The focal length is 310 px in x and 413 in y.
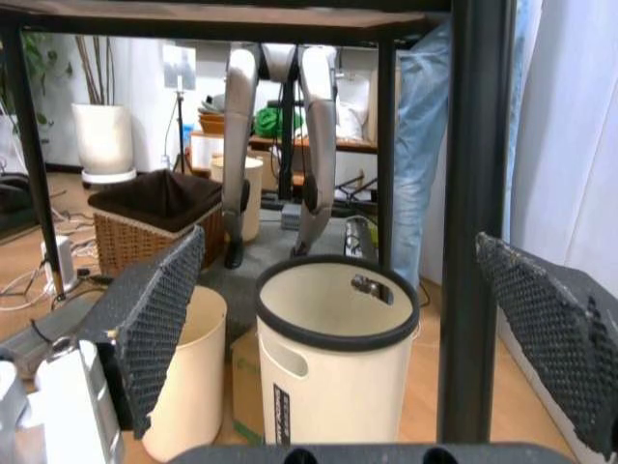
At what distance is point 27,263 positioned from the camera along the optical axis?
1.42 m

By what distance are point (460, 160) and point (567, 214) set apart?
0.90m

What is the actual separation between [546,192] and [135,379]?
1233 mm

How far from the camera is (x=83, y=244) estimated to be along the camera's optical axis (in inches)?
64.11

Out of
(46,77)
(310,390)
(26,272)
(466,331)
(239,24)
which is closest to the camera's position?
(466,331)

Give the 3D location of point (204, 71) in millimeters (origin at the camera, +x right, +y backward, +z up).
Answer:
(-857, -2568, 994)

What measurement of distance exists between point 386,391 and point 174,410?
49.9 centimetres

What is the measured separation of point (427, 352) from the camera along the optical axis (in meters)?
1.12

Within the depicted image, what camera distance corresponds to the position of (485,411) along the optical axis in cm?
29.6

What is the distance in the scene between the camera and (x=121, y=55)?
2628 millimetres

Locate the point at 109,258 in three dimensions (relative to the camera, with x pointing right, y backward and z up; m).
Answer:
(-0.665, -1.035, -0.067)

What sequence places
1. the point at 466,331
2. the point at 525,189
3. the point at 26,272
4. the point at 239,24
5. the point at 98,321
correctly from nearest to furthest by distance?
the point at 98,321
the point at 466,331
the point at 239,24
the point at 525,189
the point at 26,272

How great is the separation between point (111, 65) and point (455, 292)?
3.15 meters

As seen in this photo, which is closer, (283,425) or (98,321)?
(98,321)

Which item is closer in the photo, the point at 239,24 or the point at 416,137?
the point at 239,24

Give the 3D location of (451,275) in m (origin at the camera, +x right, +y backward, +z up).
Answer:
(0.130, -0.282, -0.030)

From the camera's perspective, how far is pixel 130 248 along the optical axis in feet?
3.33

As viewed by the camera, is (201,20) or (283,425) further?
(201,20)

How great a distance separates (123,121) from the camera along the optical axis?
2.46 meters

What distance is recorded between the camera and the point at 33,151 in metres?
1.08

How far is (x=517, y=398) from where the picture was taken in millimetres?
961

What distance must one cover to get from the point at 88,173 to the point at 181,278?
287.7 centimetres

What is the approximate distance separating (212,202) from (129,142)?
1.82m
